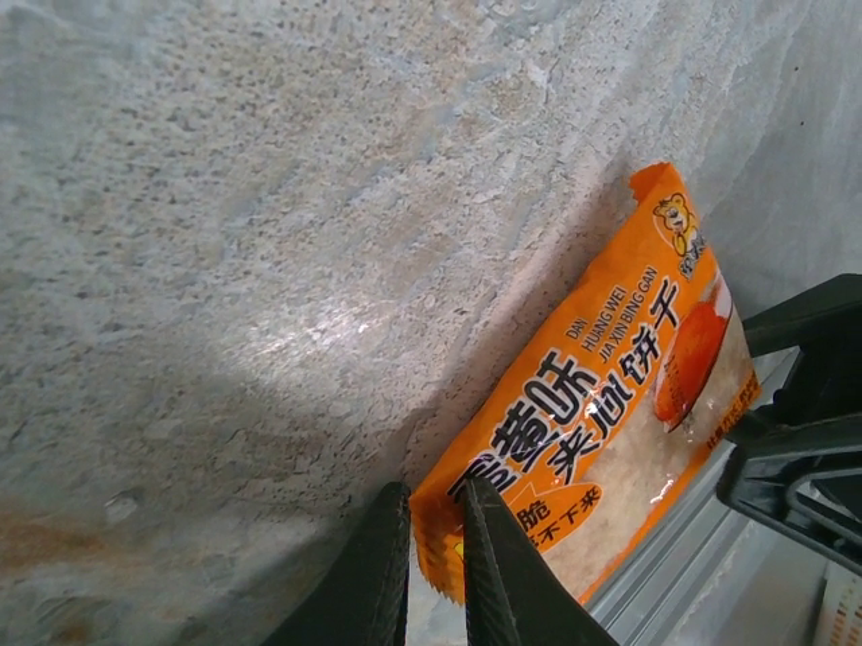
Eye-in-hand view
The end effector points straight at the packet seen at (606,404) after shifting 0.034 metres right and 0.010 metres up.
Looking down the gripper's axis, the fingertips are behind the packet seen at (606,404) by 0.017 metres.
